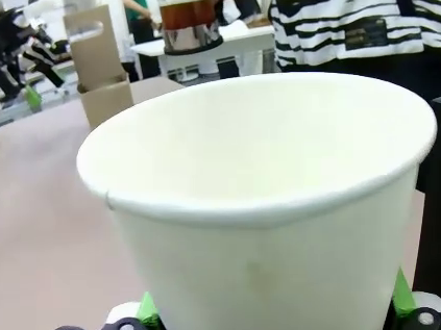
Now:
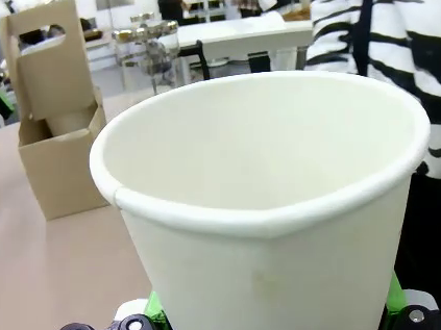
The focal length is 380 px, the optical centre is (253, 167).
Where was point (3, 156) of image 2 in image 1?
[41, 128]
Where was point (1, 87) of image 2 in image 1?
[52, 67]
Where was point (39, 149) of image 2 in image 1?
[94, 94]
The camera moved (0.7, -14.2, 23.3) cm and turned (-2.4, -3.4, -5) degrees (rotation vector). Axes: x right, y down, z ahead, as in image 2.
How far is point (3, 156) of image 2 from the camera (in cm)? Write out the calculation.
Same point in image 1: (41, 128)
Lens distortion: too large to triangulate
Estimated depth ≈ 55.6 cm
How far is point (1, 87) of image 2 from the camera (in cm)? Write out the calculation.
Same point in image 1: (52, 67)
Lens distortion: too large to triangulate
Estimated depth ≈ 41.4 cm
